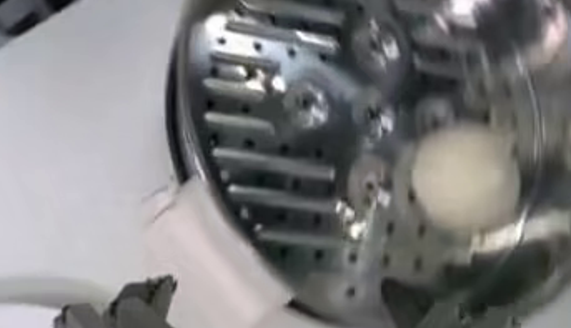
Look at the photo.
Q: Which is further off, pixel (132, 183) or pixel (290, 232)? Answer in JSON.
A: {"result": "pixel (132, 183)"}
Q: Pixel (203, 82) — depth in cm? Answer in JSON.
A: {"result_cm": 36.1}
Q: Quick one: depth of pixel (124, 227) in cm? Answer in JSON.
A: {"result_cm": 46.6}
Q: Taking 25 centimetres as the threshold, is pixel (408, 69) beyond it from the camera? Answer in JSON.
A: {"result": true}
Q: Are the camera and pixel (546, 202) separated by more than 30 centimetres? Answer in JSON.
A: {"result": true}
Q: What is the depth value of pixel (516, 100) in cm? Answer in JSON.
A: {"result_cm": 43.1}
